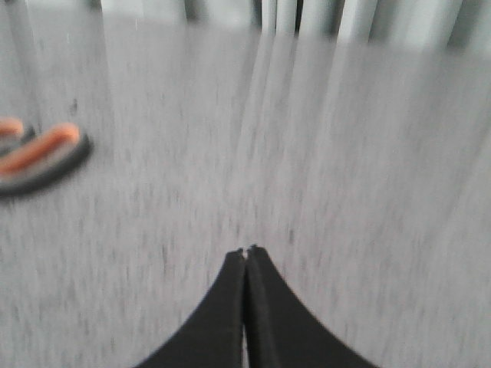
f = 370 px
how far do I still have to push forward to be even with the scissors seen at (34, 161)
0.139m or so.
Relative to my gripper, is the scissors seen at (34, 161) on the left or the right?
Pretty sure it's left.
